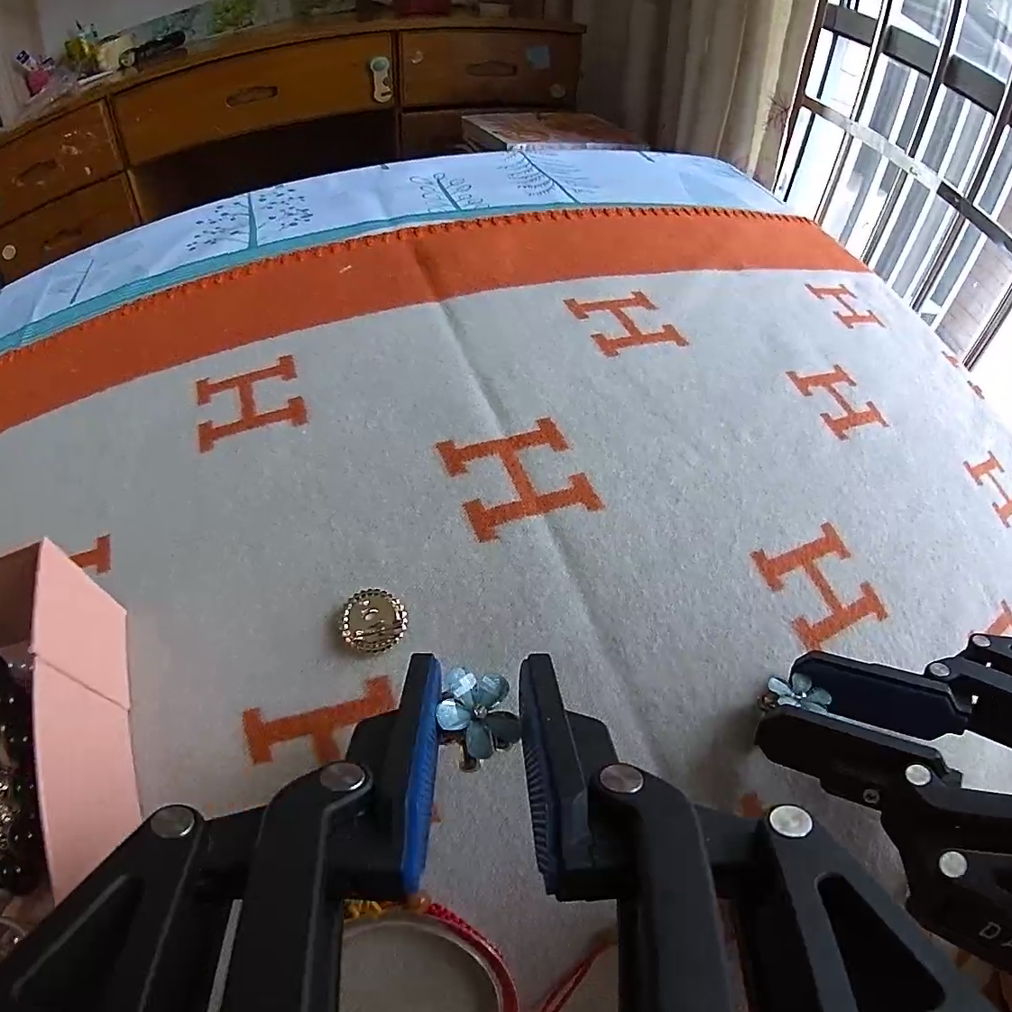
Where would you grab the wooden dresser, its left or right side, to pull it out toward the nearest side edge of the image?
left

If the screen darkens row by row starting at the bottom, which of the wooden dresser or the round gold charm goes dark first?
the round gold charm

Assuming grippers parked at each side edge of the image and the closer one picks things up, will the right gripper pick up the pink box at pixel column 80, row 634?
no

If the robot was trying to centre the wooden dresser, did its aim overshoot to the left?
no

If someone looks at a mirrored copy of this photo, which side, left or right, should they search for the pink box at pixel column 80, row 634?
right

